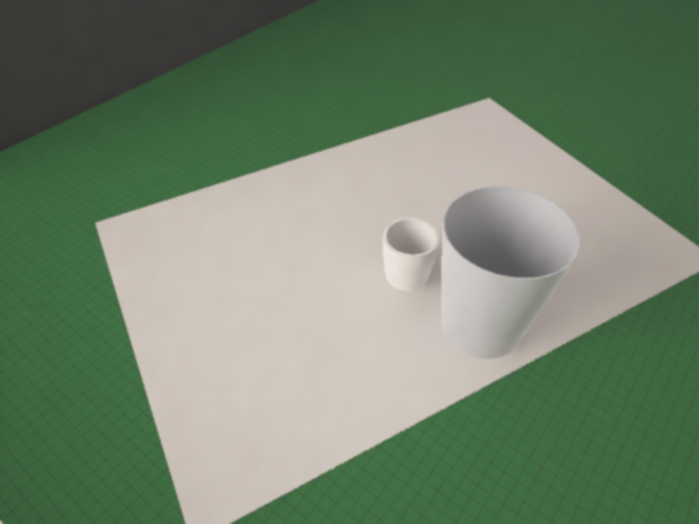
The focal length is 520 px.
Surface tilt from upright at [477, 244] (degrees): 7
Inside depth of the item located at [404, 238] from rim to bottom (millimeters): 49
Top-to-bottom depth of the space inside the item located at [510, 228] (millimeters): 110
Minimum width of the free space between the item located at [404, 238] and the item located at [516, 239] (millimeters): 19
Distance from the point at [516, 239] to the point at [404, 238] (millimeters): 103
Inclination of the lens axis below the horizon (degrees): 47
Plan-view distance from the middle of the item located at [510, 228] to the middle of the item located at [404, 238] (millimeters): 83
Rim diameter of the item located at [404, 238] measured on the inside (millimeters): 43
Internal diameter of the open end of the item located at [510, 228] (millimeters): 91
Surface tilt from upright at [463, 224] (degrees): 6
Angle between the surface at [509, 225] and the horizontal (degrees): 84
